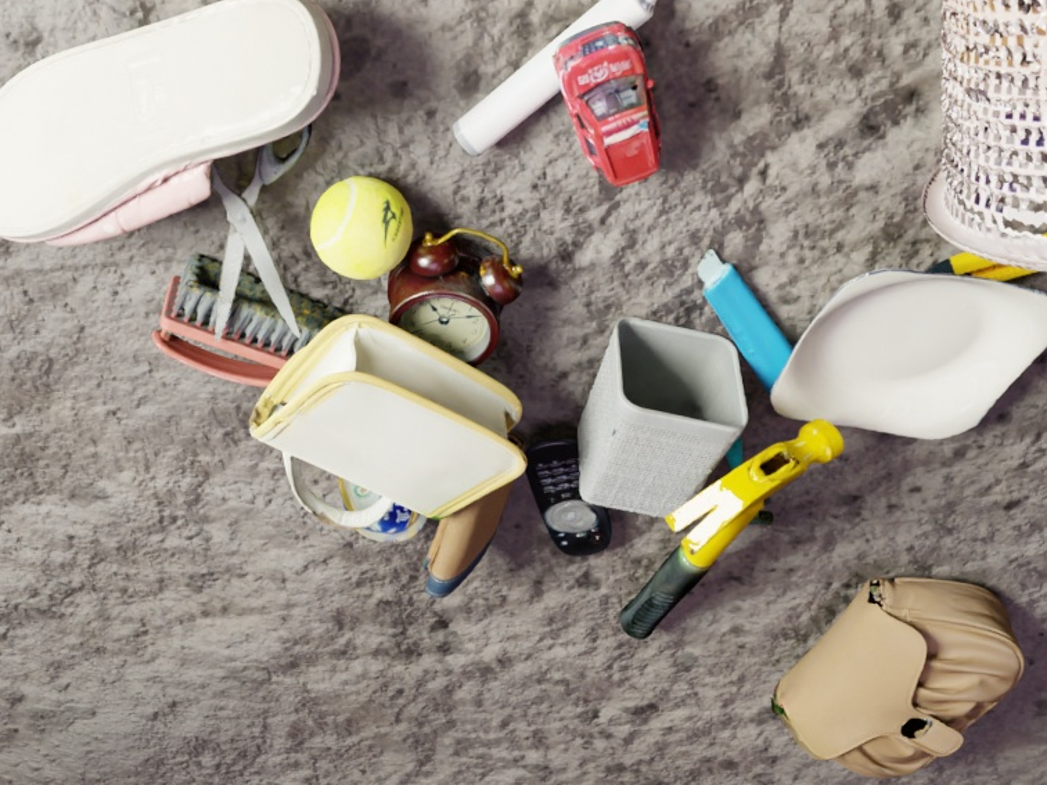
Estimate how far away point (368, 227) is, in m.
0.781
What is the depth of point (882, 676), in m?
1.016
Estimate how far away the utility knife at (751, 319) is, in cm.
88.8
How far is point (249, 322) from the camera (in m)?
0.849
